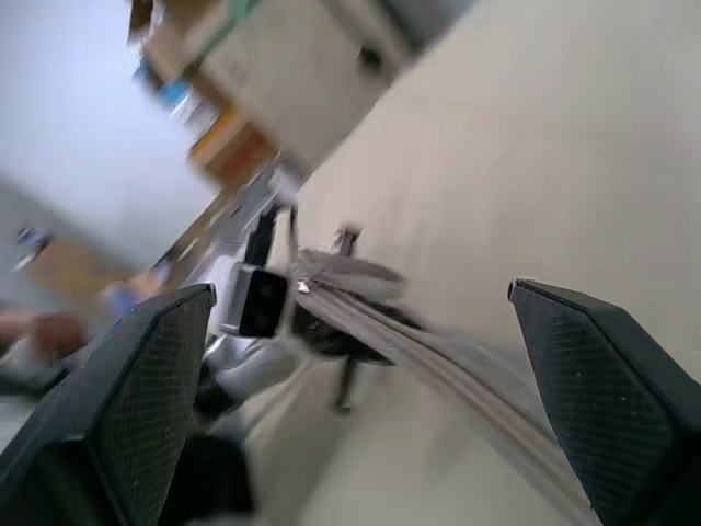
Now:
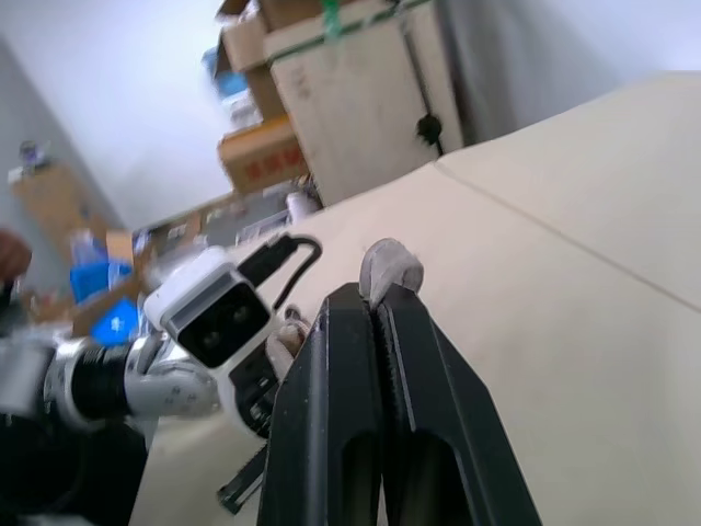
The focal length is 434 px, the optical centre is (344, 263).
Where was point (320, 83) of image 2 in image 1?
[252, 62]
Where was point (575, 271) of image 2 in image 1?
[529, 151]
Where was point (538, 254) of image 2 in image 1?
[495, 148]
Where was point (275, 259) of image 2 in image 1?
moved
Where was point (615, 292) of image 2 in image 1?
[565, 157]
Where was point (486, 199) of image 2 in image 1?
[439, 113]
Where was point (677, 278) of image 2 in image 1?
[612, 124]
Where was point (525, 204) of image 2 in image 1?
[473, 104]
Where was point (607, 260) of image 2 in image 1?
[553, 129]
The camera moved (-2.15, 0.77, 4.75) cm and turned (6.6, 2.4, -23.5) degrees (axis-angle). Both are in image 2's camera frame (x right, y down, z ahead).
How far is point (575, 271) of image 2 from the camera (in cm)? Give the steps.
Match in image 1: (529, 151)
Lens distortion: small
With the camera's turn undone = (529, 151) rotated by (-6.6, -2.4, 23.5) degrees = (524, 279)
Parallax in x = 524 - 575 = -51 px
Pixels from centre = 524 - 344 = 180 px
Depth = (focal length * move right - pixels from centre * move ahead) / parallax = (434 * (-2.15) - 180 * 4.75) / (-51) = (-933.1 - 855) / (-51) = -1788.1 / (-51) = 35.1 cm
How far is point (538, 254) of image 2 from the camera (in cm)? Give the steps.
Match in image 1: (495, 148)
Lens distortion: small
With the camera's turn undone = (495, 148) rotated by (-6.6, -2.4, 23.5) degrees = (495, 263)
Parallax in x = 495 - 538 = -43 px
Pixels from centre = 495 - 344 = 151 px
Depth = (focal length * move right - pixels from centre * move ahead) / parallax = (434 * (-2.15) - 151 * 4.75) / (-43) = (-933.1 - 717.25) / (-43) = -1650.35 / (-43) = 38.4 cm
